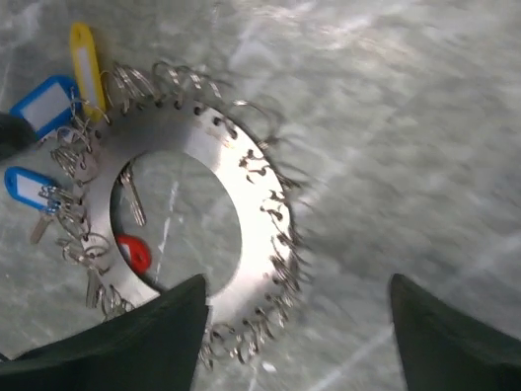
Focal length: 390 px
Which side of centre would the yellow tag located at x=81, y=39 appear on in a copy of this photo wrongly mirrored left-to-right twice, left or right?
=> Left
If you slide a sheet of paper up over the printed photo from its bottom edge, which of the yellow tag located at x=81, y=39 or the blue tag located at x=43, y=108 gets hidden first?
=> The blue tag
